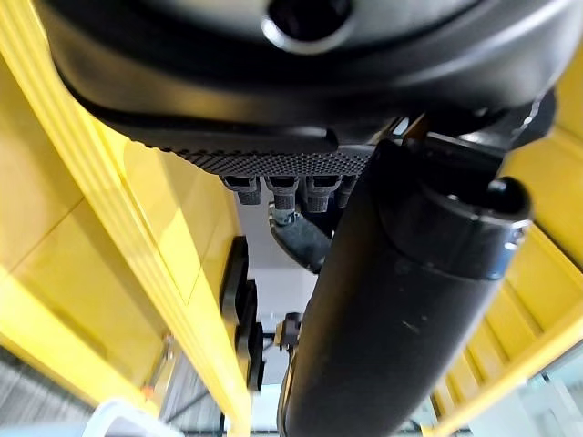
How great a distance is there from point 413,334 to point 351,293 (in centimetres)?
1.8

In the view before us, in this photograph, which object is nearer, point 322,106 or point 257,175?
point 322,106

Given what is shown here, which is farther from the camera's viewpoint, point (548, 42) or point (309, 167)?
point (309, 167)

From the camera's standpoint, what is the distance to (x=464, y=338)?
7.0cm

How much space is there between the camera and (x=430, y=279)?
0.193 feet

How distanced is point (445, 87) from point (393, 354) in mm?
62

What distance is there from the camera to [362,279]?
0.06 m

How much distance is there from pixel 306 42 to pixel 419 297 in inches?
2.13

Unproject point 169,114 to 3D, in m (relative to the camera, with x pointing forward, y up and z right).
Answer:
(0.058, 0.025, -0.029)

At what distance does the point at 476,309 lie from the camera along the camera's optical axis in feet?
0.21

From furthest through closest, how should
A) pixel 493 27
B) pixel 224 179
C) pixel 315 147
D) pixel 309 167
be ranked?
pixel 224 179, pixel 309 167, pixel 315 147, pixel 493 27

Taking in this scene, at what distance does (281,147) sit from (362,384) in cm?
7.1

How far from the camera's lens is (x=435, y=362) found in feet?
0.24

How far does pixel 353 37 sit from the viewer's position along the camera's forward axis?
0.138 ft

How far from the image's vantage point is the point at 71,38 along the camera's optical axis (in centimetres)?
4.8

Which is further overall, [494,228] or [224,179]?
[224,179]

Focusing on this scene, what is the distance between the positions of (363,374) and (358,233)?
0.04 meters

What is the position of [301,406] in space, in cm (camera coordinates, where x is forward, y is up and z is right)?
(9.9, -6.3, -0.1)

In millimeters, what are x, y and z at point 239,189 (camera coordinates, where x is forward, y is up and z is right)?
(132, 20, -31)

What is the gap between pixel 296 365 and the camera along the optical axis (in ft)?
0.32

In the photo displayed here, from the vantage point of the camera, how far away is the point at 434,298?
2.40 inches

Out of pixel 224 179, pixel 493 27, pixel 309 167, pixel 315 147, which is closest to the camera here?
pixel 493 27

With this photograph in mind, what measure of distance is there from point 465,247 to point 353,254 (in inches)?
0.89
